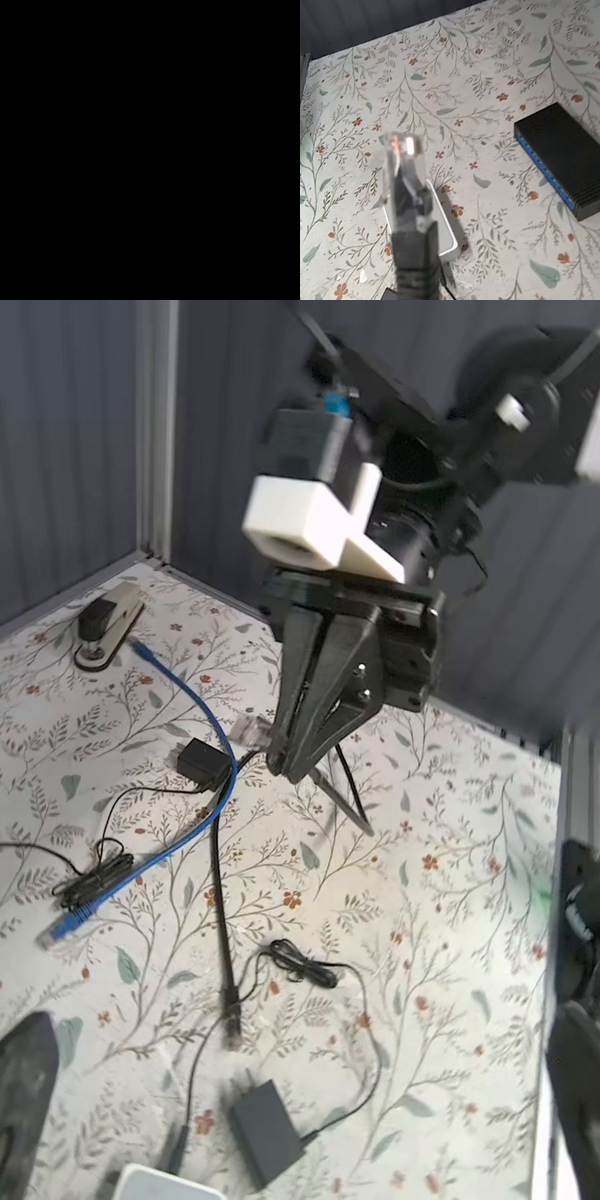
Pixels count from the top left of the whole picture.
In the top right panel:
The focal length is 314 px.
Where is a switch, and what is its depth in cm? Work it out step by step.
Position in the image: (576, 160)
Edges: (546, 179), (597, 140)
Size in the image = √((597 - 546)² + (179 - 140)²) = 64 px
Actual size ≈ 7.2 cm
Distance from the camera = focal length · actual size / size in the image = 314 · 7.2 / 64 = 35.3 cm
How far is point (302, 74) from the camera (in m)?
0.706
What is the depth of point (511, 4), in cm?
63.3
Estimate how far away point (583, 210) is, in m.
0.333
